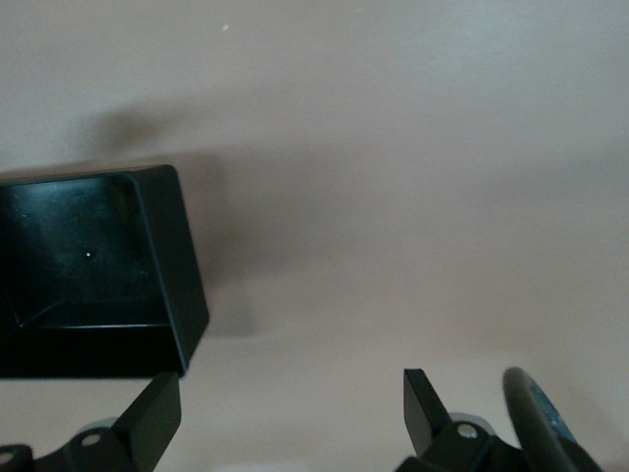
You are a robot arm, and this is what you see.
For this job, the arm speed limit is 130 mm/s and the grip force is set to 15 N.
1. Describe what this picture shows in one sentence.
A black, open rectangular container sits on a plain pale surface at the left, with dark gripper fingers reaching in from the bottom edge.
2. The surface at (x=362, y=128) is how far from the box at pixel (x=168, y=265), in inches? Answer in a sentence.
It comes to 9.9 inches.
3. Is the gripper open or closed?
It is open.
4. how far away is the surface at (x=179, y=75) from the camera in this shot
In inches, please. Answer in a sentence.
It's about 16.3 inches away.
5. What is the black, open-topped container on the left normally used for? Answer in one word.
Storage
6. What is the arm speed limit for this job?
130 mm/s
